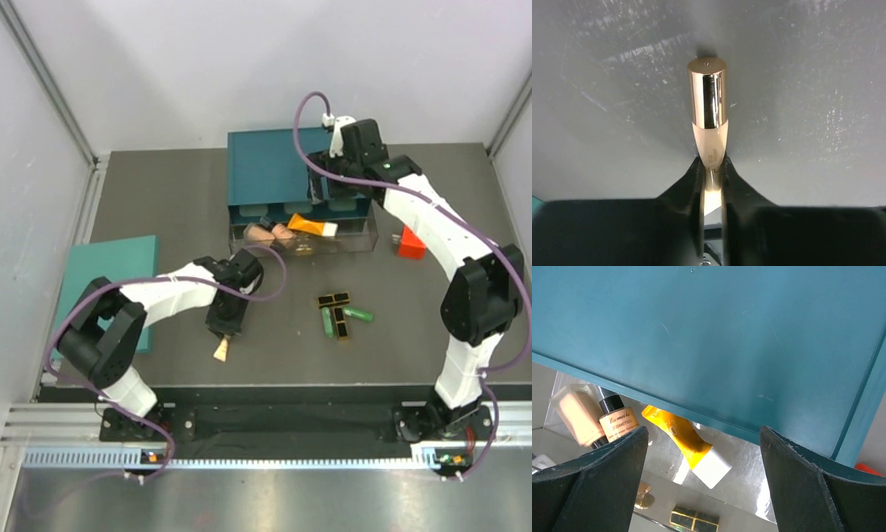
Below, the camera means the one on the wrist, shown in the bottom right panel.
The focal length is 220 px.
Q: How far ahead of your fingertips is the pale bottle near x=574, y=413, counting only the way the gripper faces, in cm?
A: Projected onto the approach axis, the distance from the fingertips to the pale bottle near x=574, y=413 comes to 6.4 cm.
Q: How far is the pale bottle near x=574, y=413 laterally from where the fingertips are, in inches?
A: I need to move sideways to line up with the pale bottle near x=574, y=413, and the move is 5.8 in to the left.
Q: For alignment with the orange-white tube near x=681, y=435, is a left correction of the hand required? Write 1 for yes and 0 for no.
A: 1
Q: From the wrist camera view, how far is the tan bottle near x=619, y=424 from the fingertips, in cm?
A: The distance separating the tan bottle near x=619, y=424 from the fingertips is 12.3 cm.
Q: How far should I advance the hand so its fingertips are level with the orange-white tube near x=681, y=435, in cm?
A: In the pointing direction, the distance still to close between the jaws and the orange-white tube near x=681, y=435 is 3.6 cm.
